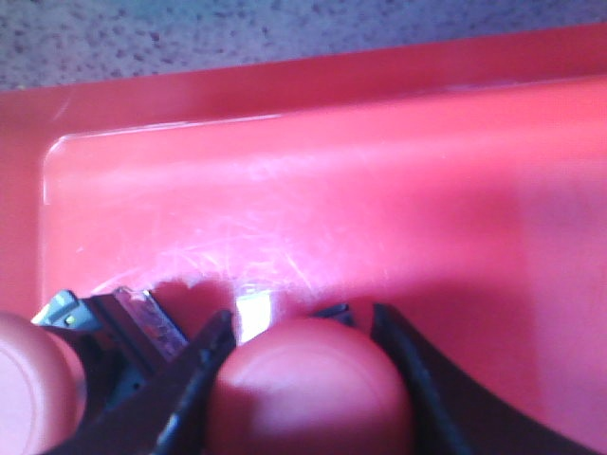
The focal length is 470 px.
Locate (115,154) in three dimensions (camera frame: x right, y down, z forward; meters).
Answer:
(-0.069, -0.023, 0.174)

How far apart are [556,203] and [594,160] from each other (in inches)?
0.75

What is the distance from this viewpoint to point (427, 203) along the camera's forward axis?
0.524 ft

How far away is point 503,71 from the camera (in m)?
0.15

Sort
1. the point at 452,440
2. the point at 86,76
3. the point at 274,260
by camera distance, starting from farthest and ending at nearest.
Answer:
the point at 274,260 → the point at 86,76 → the point at 452,440

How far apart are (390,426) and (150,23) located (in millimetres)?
124

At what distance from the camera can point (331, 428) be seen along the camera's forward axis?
0.257 ft

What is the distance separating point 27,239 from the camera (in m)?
0.17

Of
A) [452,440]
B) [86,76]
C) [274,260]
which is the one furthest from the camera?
[274,260]

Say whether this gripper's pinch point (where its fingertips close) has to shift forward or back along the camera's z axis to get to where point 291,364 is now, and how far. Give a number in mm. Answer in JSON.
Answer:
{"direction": "back", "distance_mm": 35}

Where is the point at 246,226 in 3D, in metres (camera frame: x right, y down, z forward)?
(-0.019, 0.003, 0.166)

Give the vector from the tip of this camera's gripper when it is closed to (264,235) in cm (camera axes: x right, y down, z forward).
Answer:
(-1.6, -2.5, 4.8)

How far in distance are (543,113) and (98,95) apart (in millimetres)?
147

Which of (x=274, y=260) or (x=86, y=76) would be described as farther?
(x=274, y=260)

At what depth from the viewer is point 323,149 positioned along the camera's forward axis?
0.17 m

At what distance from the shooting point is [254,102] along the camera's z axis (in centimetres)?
16.3

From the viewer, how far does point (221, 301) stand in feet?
0.54

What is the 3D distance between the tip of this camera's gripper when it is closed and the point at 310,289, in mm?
44

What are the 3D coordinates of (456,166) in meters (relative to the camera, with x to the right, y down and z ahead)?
(0.053, -0.017, 0.160)

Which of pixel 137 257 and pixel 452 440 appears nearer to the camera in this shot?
pixel 452 440

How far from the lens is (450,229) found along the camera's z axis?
0.16 metres

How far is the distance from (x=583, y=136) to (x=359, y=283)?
3.51 inches

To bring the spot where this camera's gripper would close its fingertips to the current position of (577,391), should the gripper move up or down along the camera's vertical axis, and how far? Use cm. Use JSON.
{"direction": "down", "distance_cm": 2.3}

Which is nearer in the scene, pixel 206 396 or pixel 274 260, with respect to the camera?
pixel 206 396

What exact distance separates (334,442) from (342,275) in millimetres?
84

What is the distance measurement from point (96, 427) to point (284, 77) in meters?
0.11

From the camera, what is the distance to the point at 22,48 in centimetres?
14.3
